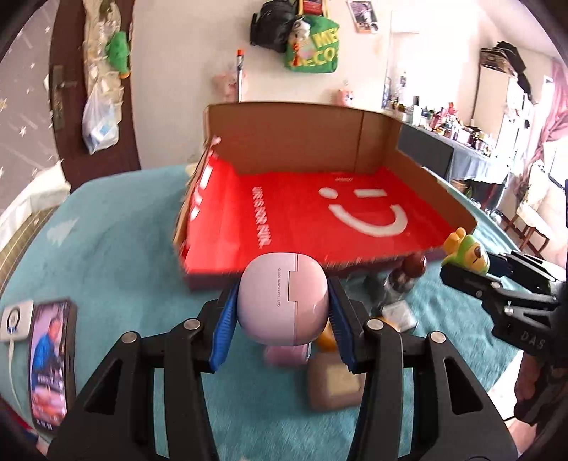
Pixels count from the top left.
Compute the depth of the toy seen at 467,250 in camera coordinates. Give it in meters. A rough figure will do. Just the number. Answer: 0.12
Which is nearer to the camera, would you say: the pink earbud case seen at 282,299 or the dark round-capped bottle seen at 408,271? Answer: pink earbud case
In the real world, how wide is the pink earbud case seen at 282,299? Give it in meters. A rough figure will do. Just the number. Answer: 0.05
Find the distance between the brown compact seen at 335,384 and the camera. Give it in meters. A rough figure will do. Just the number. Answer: 0.12
